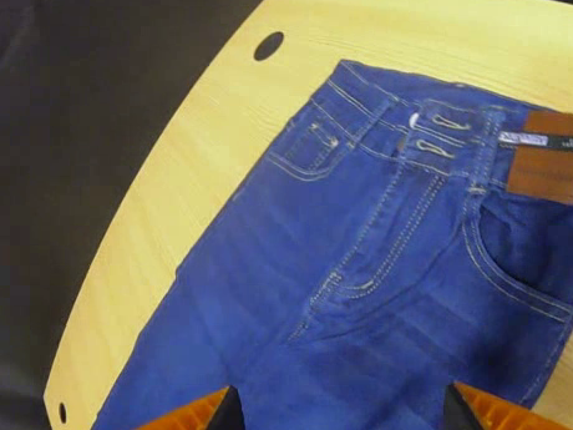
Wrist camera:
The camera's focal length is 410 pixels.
How far does the point at x=44, y=182 sit from the point at x=284, y=403 (centimeters)? No need to be exact. Answer: Approximately 52 cm
Which lies at the greater depth: the point at x=89, y=320 or the point at x=424, y=216? Answer: The point at x=89, y=320
distance from camera to the point at x=59, y=74 (centimeters)? No need to be exact. Answer: Approximately 46 cm
Say the depth of the point at x=30, y=276. Report lengths in centimeters. No need to be exact. Answer: Approximately 60 cm
Please tell me the depth of the point at x=415, y=271 as seen from the camera. Report lengths in centimeters. No need to be exact. Answer: Approximately 23 cm
i need the depth for the point at x=44, y=182
Report lengths in centimeters. No need to be exact. Answer: Approximately 54 cm
I need to know if the point at x=284, y=403 is closer than 40 cm to the camera. Write 1 for yes and 0 for no. Answer: 1
